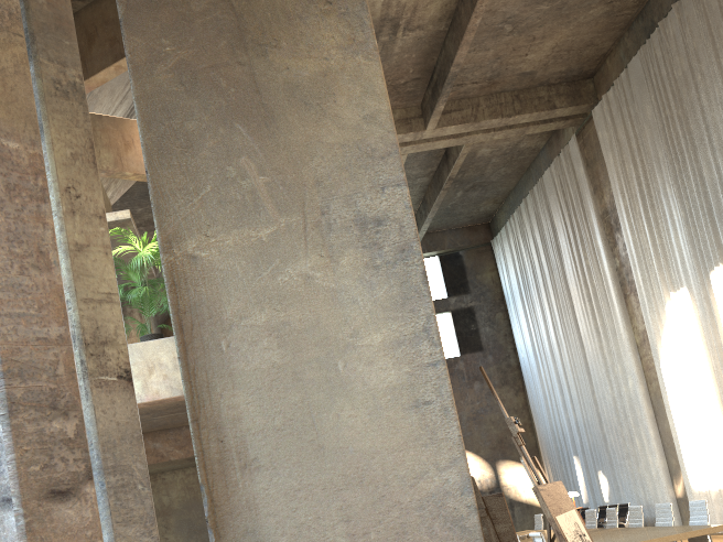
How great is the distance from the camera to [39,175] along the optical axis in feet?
11.5

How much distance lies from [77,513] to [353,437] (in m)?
1.21

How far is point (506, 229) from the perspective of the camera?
27.1 metres

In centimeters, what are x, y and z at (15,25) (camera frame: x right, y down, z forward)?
(-128, -90, 365)

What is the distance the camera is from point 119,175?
10.7 metres

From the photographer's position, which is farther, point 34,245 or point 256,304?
point 256,304

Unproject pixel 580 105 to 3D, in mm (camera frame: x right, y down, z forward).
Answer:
(4415, -3318, 20309)

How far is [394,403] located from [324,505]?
0.51 metres

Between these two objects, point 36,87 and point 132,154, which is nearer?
point 36,87

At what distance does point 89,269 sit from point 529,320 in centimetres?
2203

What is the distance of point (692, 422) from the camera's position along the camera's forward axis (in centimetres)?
1769

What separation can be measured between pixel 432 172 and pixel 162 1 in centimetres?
1980

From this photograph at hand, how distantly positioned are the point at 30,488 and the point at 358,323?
5.07 ft

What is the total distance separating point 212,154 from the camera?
4196 millimetres

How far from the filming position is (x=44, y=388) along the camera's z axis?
3.22 meters

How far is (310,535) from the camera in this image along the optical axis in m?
3.80

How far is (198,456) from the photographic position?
384 cm

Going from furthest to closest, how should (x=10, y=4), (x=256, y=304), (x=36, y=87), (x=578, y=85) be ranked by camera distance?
(x=578, y=85) → (x=36, y=87) → (x=256, y=304) → (x=10, y=4)

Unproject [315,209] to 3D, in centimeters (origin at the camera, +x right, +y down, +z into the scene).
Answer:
(-20, -26, 418)

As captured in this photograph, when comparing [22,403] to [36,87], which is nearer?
[22,403]

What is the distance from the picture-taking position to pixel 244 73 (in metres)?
4.31

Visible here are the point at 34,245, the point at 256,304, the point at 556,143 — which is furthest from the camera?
the point at 556,143

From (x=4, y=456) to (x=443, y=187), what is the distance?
2085 centimetres
